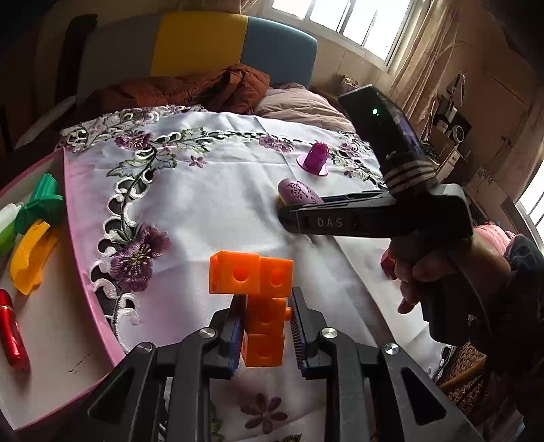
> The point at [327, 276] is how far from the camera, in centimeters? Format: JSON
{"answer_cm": 18.6}
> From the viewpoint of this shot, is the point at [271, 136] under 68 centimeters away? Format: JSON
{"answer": true}
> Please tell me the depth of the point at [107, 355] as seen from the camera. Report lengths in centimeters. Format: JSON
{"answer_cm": 7.1}
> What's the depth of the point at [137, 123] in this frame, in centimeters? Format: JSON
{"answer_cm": 27.8}
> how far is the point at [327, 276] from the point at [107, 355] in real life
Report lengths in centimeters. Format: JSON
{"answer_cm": 18.2}
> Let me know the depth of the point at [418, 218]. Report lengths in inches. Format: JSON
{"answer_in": 3.9}
